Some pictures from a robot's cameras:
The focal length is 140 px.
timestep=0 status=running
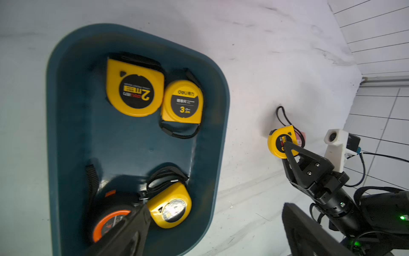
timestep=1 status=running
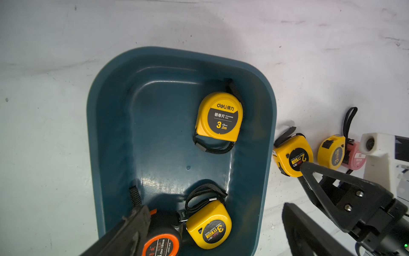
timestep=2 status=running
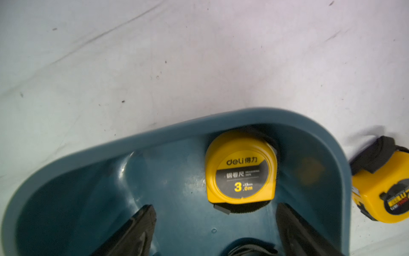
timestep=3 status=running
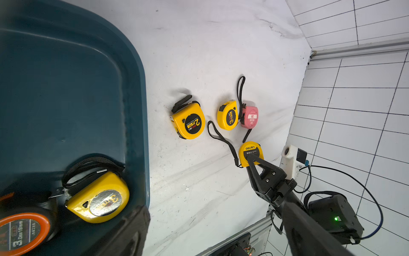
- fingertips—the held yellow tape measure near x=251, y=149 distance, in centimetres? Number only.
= 25.5
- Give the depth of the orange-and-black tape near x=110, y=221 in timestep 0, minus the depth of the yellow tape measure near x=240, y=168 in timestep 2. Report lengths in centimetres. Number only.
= 6.6
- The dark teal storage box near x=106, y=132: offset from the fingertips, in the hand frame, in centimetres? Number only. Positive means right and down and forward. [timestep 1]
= -8.5, -3.2, 4.0
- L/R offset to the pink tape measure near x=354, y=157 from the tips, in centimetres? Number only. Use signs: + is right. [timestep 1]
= 30.3
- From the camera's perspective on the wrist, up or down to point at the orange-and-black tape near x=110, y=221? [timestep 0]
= down
